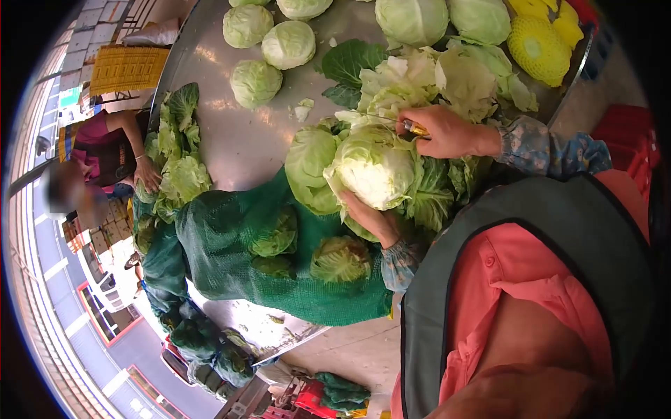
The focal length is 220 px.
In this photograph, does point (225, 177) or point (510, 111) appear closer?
point (510, 111)

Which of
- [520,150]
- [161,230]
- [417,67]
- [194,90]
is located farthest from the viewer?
[161,230]

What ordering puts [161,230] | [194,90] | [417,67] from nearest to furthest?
[417,67], [194,90], [161,230]

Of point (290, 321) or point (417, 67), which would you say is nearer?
point (417, 67)

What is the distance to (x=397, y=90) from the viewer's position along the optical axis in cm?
31.5

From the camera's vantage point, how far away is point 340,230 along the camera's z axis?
598 mm

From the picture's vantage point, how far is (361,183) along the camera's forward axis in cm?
36.4

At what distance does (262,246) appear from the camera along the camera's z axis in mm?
502

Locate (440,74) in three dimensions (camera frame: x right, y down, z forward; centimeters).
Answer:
(14.7, -19.8, 23.4)

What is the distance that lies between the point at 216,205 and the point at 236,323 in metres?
0.985

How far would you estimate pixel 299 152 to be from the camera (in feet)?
1.416

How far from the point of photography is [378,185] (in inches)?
13.54

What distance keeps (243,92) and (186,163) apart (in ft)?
1.515

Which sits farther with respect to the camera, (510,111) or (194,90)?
(194,90)

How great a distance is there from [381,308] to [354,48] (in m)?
0.585

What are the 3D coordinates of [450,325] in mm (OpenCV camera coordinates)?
(121, 119, 184)

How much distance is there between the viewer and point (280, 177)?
18.96 inches

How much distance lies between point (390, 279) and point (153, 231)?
41.96 inches

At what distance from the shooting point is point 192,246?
1.569 feet

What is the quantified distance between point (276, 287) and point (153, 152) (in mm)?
1049

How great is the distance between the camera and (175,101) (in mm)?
618

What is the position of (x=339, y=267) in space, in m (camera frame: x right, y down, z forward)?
(0.006, 0.117, 0.463)

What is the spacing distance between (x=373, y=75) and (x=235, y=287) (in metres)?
0.562
